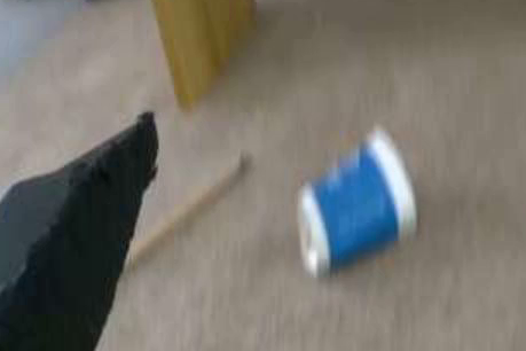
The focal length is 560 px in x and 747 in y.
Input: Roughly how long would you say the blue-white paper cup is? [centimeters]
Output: around 12.5 cm
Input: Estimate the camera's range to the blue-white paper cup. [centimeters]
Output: About 57.4 cm from the camera.
